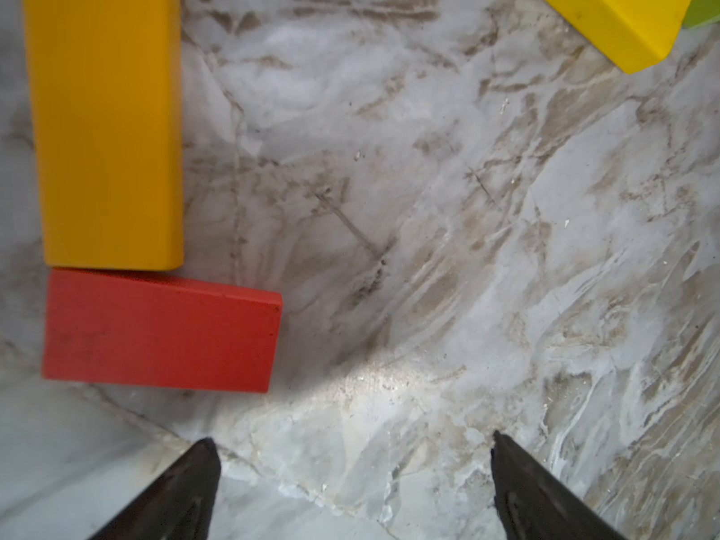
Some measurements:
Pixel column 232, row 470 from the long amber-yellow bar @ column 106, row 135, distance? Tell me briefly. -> Close to 11.4 cm.
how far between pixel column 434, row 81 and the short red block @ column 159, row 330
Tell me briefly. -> 12.6 cm or so.
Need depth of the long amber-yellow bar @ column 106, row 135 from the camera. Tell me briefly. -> That's 8.0 cm.
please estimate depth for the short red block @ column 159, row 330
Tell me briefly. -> 8.9 cm, roughly.
